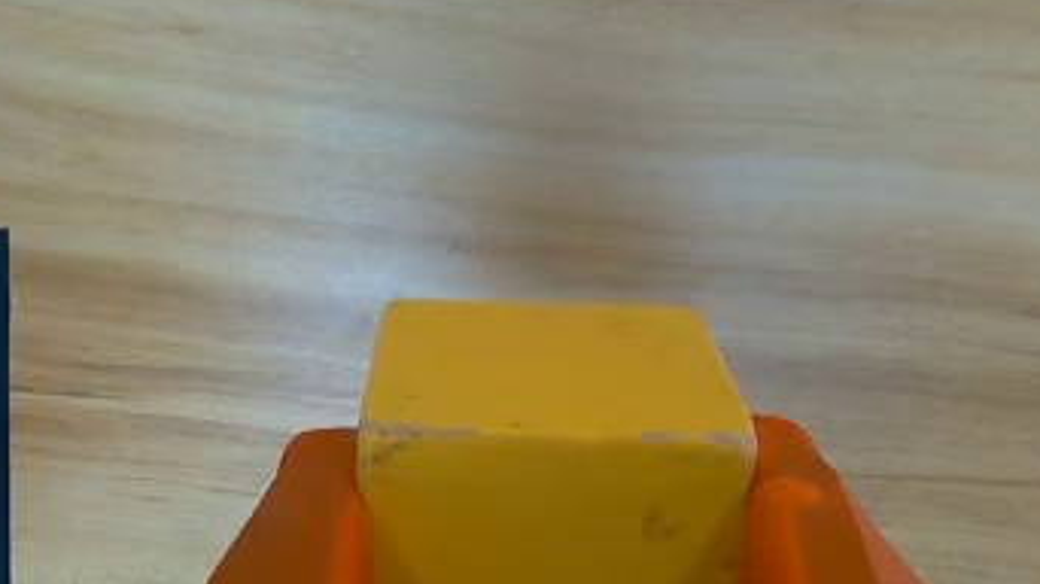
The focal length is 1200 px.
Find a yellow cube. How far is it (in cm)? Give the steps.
Location: (551, 448)
Endpoints: (371, 519), (742, 525)
Size in pixels = √((742 − 371)² + (525 − 519)²) = 371 px
Actual size ≈ 4.0 cm
Depth = focal length × actual size ÷ size in pixels = 1200 × 4.0 ÷ 371 = 12.9 cm
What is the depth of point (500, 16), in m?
0.227
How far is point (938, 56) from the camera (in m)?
0.226
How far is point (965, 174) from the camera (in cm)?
23.3
